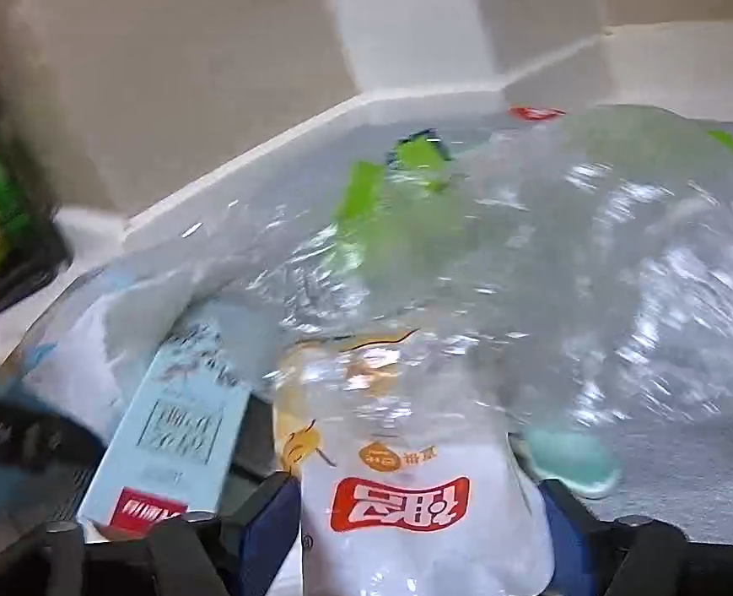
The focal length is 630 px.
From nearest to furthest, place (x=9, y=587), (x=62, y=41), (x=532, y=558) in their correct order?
1. (x=9, y=587)
2. (x=532, y=558)
3. (x=62, y=41)

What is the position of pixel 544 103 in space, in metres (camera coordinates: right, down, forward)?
(0.124, -0.140, 0.423)

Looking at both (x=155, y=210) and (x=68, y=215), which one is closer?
(x=155, y=210)

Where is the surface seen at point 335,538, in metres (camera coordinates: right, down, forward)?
(-0.007, 0.048, 0.121)

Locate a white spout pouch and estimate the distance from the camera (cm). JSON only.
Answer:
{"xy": [417, 538], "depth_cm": 11.9}

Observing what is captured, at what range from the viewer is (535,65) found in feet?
1.36

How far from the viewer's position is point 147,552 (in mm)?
85

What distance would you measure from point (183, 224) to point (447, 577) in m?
0.36

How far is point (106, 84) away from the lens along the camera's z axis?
40.4cm

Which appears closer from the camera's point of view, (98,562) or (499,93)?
(98,562)

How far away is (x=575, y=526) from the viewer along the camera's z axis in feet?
0.31

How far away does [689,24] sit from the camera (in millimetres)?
377

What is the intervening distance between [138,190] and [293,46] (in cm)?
16.1

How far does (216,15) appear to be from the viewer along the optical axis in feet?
1.40

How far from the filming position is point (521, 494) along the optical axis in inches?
4.79

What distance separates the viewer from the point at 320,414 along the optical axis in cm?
14.0

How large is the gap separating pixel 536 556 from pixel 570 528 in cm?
2.1

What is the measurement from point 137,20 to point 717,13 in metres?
0.41
